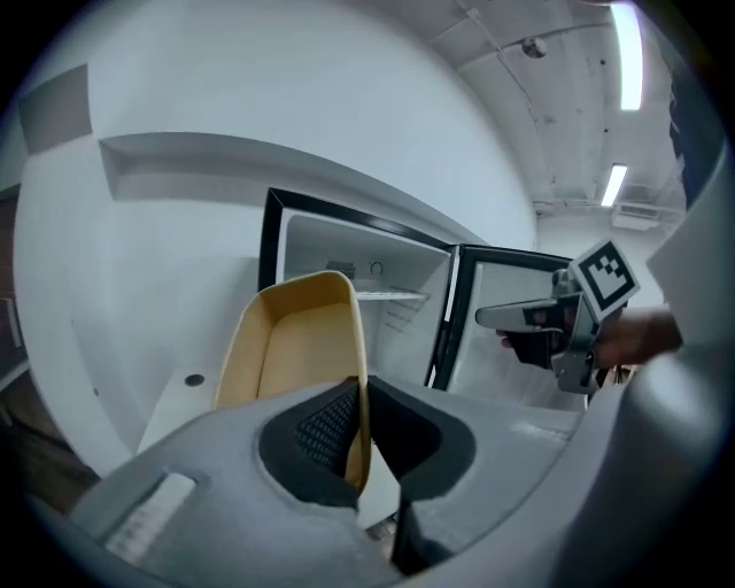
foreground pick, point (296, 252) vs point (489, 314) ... point (489, 314)
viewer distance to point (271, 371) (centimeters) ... 15.1
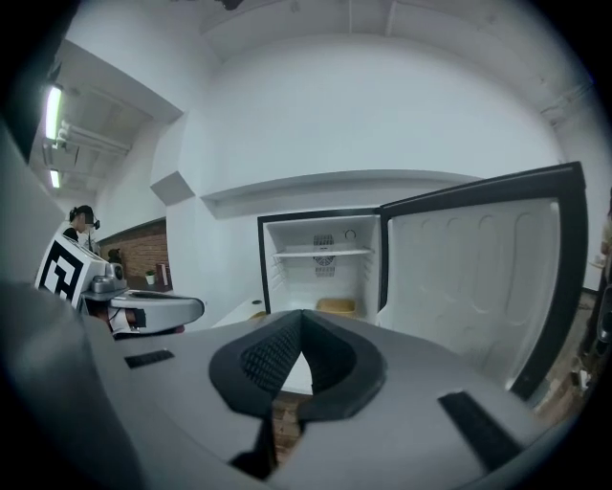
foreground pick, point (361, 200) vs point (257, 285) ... point (361, 200)
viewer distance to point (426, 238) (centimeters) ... 24.3
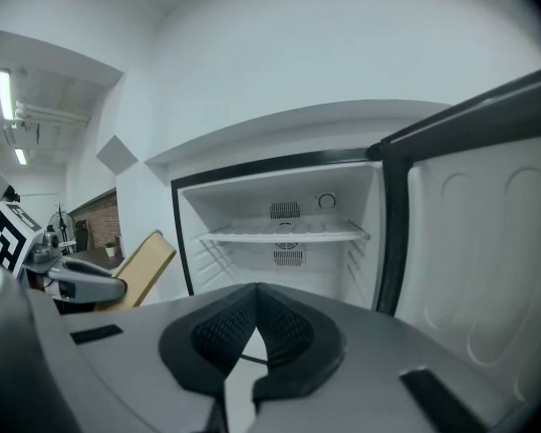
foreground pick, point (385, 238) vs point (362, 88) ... point (385, 238)
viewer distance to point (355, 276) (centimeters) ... 31.5
